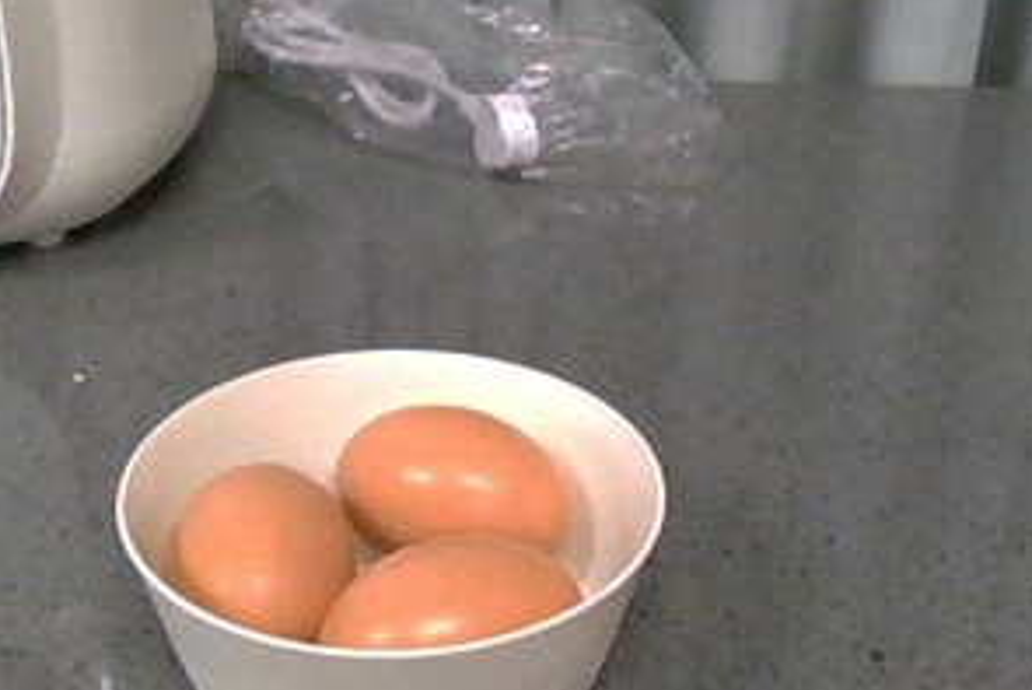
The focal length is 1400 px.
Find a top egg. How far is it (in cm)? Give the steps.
Position in the image: (432, 471)
Edges: (337, 478), (561, 478)
Size in pixels = 561 − 337 = 224 px
Actual size ≈ 5.4 cm
Distance from the camera = focal length × actual size / size in pixels = 1400 × 5.4 / 224 = 33.8 cm
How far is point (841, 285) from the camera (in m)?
0.51
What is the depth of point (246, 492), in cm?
31.1
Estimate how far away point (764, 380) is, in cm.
44.6
